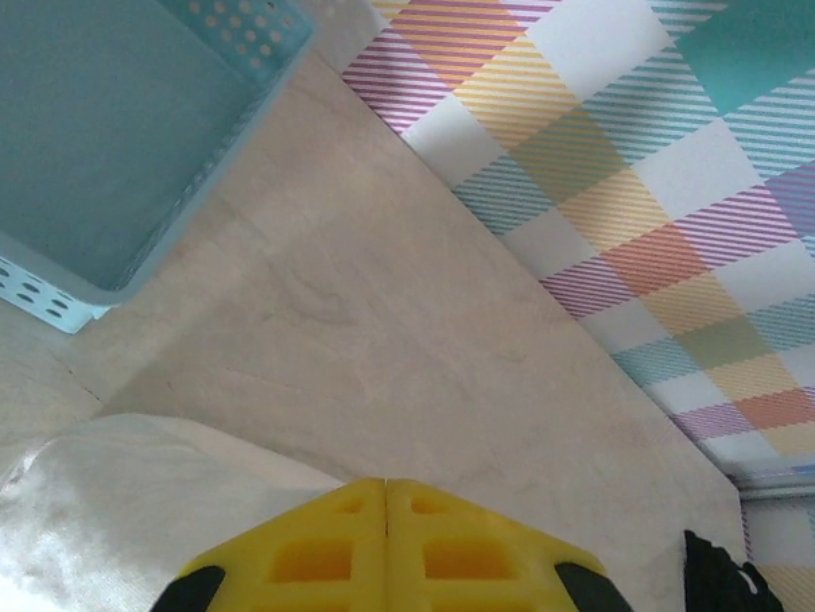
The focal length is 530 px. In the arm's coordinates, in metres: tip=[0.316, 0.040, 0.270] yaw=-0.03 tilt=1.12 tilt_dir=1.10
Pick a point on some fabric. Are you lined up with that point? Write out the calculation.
Fabric: at (99, 515)
Spot straight below the gripper: (73, 560)
Error right in the image: about 0.006 m
Error up in the image: about 0.018 m
Image right, in the arm's axes = (cos(yaw), sin(yaw)) = (cos(-0.03), sin(-0.03)) = (1.000, -0.030)
Image up, in the arm's axes = (-sin(yaw), cos(yaw)) = (0.030, 1.000)
Move = error right * image right + error up * image up = 0.006 * (1.000, -0.030) + 0.018 * (0.030, 1.000) = (0.007, 0.018) m
Target = tip + move = (0.316, 0.040) + (0.007, 0.018) = (0.323, 0.058) m
Distance to move = sqrt(0.007^2 + 0.018^2) = 0.019 m
Lined up (within 0.02 m)? 0.019 < 0.02, so yes
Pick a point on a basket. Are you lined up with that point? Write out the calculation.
Basket: at (113, 97)
Spot straight below the gripper: (73, 560)
Error right in the image: about -0.041 m, after correcting for the viewing angle (in raw pixels, the point is right of the landing spot)
Error up in the image: about 0.284 m
Image right, in the arm's axes = (cos(yaw), sin(yaw)) = (cos(-0.03), sin(-0.03)) = (1.000, -0.030)
Image up, in the arm's axes = (-sin(yaw), cos(yaw)) = (0.030, 1.000)
Move = error right * image right + error up * image up = -0.041 * (1.000, -0.030) + 0.284 * (0.030, 1.000) = (-0.032, 0.285) m
Target = tip + move = (0.316, 0.040) + (-0.032, 0.285) = (0.284, 0.325) m
Distance to move = sqrt((-0.032)^2 + 0.285^2) = 0.287 m
Lined up (within 0.02 m)? 0.287 >= 0.02, so no
